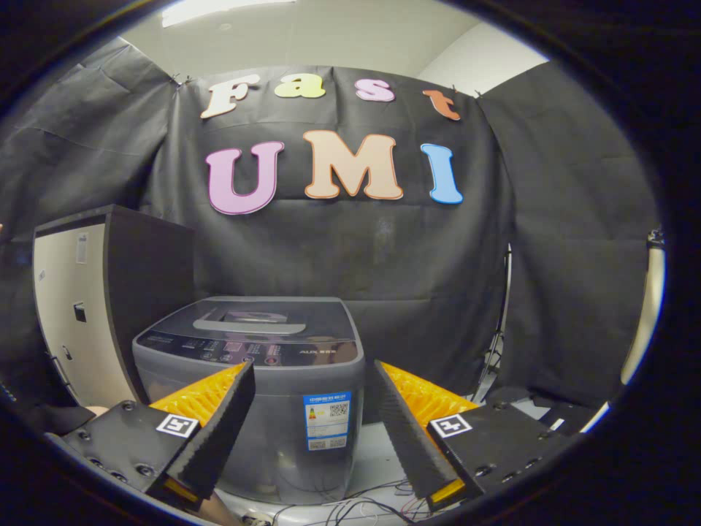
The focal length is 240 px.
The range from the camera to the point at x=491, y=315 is 884 mm.
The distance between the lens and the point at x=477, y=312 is 863 mm.
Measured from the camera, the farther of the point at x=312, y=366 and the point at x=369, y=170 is the point at x=369, y=170.
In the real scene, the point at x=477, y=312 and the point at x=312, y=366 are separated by 828 mm, point to point.
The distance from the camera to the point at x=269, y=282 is 738 mm.
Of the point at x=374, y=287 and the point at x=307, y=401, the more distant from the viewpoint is the point at x=374, y=287.
